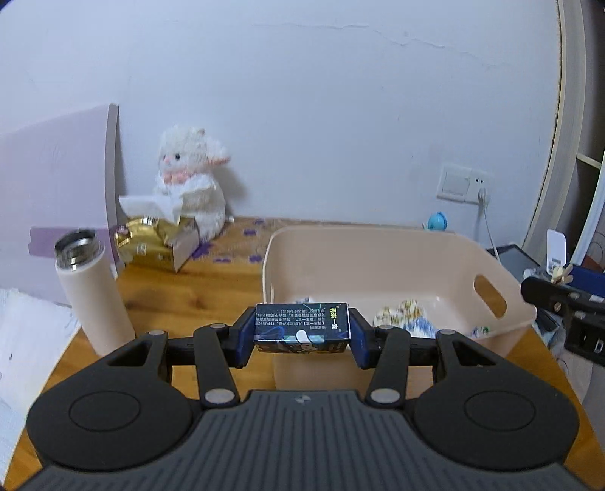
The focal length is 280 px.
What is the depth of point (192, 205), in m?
0.50
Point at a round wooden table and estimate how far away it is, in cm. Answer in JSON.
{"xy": [196, 291], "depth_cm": 41.7}
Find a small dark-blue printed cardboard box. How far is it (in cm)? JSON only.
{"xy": [301, 328], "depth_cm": 13.5}
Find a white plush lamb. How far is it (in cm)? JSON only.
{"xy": [189, 181], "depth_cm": 49.2}
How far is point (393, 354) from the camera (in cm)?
8.2
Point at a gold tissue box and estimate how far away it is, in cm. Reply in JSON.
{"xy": [159, 242], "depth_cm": 44.2}
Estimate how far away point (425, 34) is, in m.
0.46
